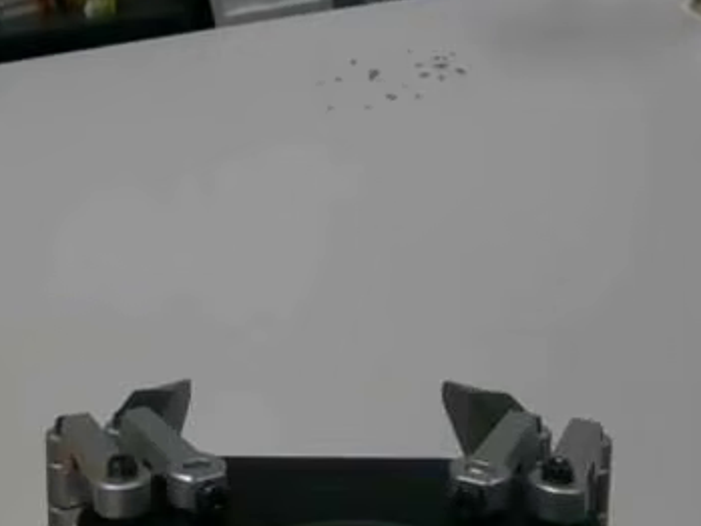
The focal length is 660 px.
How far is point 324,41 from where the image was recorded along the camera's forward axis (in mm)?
607

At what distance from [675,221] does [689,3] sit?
278 millimetres

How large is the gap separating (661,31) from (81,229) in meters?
0.474

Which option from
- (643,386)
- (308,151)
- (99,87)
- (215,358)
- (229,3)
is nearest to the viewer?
(643,386)

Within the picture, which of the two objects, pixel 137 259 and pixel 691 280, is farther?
pixel 137 259

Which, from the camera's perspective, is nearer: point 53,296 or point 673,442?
point 673,442

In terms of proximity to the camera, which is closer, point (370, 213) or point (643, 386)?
point (643, 386)

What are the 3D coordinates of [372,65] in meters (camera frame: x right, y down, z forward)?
(0.017, -0.168, 0.562)

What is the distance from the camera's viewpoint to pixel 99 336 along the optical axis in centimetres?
35.7

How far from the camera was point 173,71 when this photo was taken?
1.959 feet

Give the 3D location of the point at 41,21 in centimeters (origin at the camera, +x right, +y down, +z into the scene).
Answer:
(-84.8, -66.3, 171.1)

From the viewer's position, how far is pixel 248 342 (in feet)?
1.134

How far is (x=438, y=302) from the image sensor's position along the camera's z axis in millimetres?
355

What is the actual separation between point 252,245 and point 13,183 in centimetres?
22.2

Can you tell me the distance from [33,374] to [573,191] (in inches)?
12.93

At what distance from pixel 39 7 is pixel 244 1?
2.176ft

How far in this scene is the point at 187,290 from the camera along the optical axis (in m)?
0.379

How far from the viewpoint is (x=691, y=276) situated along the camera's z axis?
35.3cm

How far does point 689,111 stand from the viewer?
460mm

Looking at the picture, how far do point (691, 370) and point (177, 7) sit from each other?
1660mm

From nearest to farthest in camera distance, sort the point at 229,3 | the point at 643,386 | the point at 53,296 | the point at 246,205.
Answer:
the point at 643,386 → the point at 53,296 → the point at 246,205 → the point at 229,3

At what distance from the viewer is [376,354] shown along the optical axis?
1.093ft

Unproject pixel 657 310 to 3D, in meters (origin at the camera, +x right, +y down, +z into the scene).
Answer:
(0.148, 0.023, 0.338)
